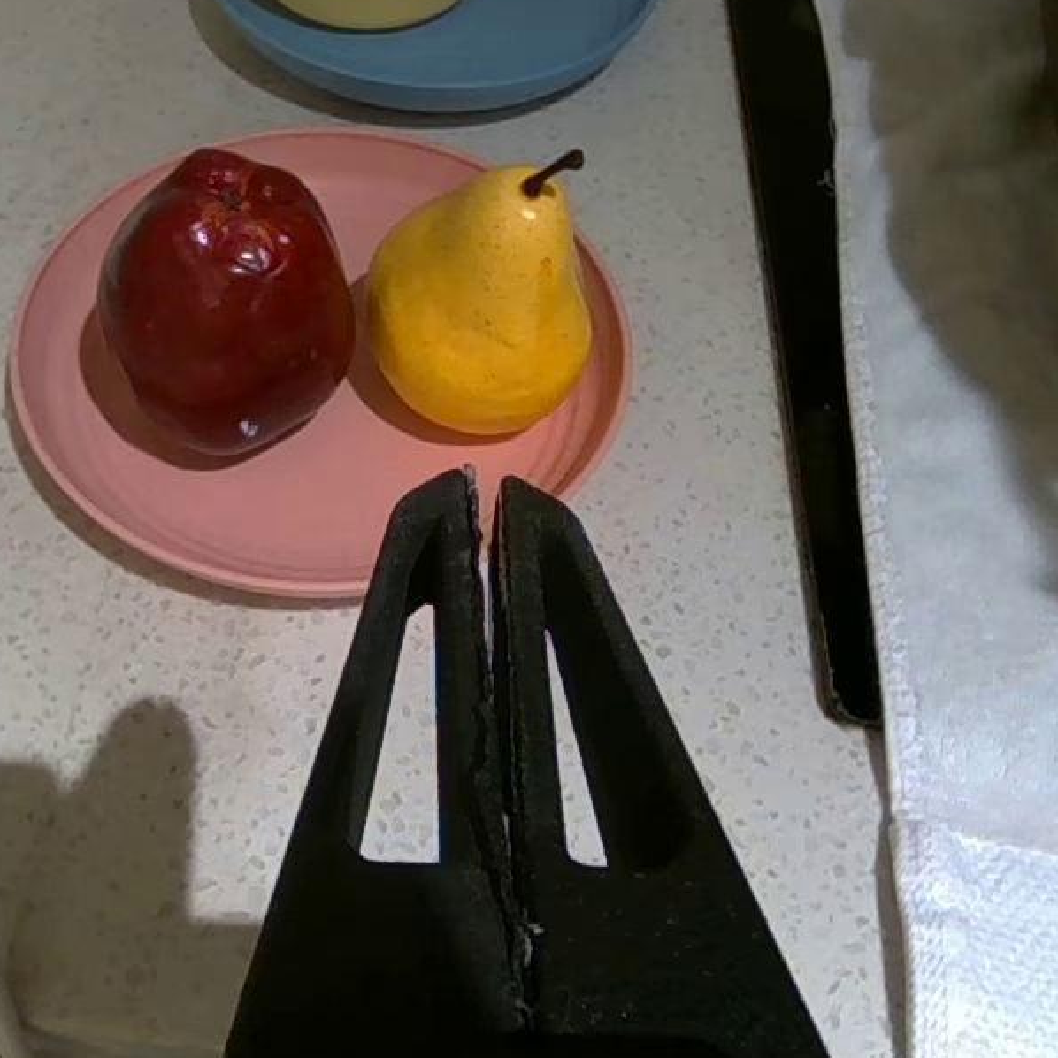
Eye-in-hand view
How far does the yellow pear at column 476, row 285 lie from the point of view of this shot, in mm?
329 millimetres, roughly.
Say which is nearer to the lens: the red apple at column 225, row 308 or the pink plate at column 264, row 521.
Pretty sure it's the red apple.
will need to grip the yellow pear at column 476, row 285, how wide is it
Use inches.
I'd estimate 2.5 inches.
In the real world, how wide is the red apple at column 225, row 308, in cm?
About 6.9 centimetres across.
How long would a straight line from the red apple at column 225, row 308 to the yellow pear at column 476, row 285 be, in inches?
Roughly 2.9 inches.
